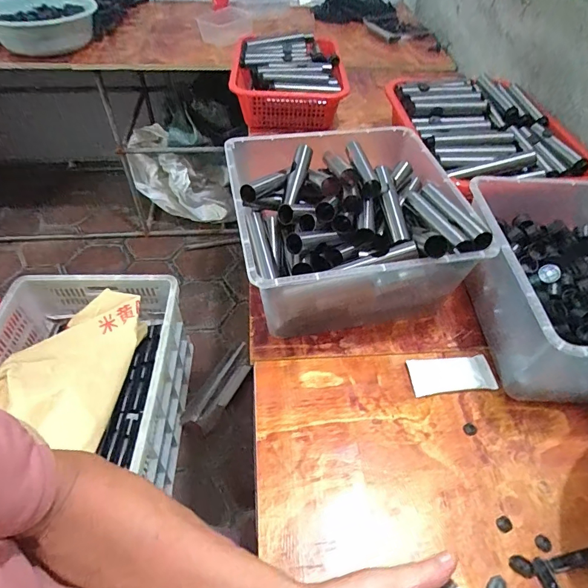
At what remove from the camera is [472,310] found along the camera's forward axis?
24.07 inches

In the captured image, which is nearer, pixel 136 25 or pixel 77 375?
pixel 77 375

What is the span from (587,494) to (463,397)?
15.3cm

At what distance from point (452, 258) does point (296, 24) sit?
1284 mm

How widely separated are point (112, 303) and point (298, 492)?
0.83 m

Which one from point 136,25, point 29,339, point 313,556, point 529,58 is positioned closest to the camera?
point 313,556

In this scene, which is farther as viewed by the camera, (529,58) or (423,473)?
(529,58)

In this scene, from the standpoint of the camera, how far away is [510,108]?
76.6 centimetres

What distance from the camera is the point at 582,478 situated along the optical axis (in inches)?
17.89

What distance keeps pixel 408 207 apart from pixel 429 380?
0.24 metres

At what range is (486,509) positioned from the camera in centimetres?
43.1

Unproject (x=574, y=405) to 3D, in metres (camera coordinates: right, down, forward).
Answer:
(0.347, 0.138, 0.511)

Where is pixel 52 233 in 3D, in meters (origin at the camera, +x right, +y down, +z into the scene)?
(-0.945, -0.236, 1.618)

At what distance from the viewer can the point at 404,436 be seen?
481mm

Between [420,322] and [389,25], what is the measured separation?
45.68 inches

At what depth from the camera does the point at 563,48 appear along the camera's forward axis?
2.592ft

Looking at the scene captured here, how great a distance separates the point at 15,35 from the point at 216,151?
60.5cm

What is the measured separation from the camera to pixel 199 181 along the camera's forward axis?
1.53 meters

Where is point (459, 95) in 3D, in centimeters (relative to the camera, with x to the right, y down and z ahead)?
(31.7, -38.0, 79.1)

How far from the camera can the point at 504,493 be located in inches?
17.39

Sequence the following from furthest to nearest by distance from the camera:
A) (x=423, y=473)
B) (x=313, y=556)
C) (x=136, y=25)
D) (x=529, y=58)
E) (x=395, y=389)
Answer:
1. (x=136, y=25)
2. (x=529, y=58)
3. (x=395, y=389)
4. (x=423, y=473)
5. (x=313, y=556)

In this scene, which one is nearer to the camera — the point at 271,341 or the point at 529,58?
the point at 271,341

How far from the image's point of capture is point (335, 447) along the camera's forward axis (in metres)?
0.47
